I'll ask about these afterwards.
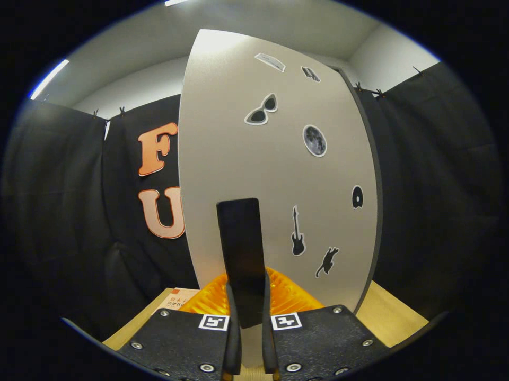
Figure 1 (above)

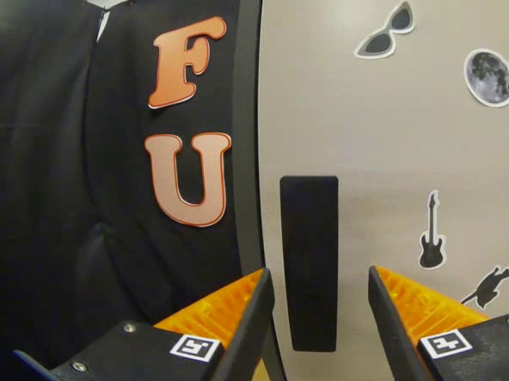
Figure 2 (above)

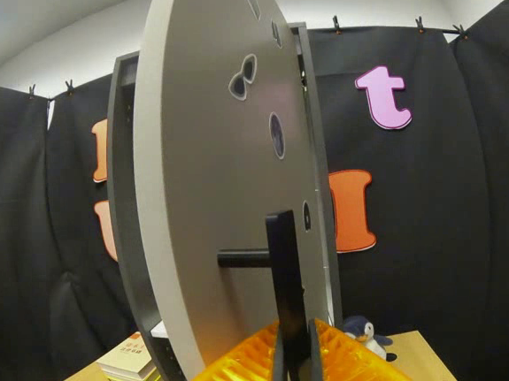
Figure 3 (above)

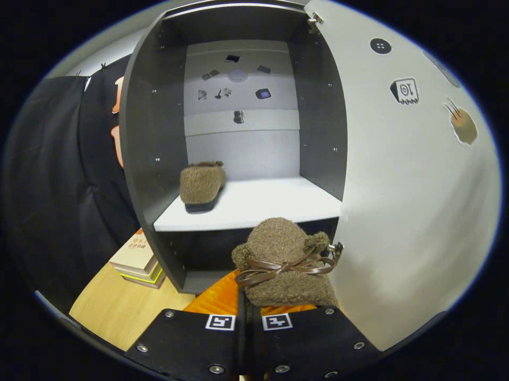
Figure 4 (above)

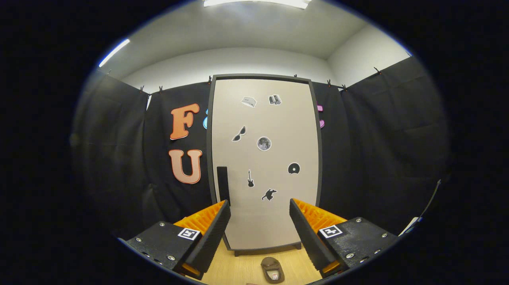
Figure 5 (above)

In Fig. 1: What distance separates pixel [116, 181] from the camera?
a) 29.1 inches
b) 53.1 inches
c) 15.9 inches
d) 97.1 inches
a

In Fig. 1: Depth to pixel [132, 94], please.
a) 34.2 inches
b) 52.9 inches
a

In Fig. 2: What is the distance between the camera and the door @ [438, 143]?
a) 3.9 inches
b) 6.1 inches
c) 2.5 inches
b

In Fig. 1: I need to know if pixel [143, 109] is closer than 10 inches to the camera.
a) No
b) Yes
a

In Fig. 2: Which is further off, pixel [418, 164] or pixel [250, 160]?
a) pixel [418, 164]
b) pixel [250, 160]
b

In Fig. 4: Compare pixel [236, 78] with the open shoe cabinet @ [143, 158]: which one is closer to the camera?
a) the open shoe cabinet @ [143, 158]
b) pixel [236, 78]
a

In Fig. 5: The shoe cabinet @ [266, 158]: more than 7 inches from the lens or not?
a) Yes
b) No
a

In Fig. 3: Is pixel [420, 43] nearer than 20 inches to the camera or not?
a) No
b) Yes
a

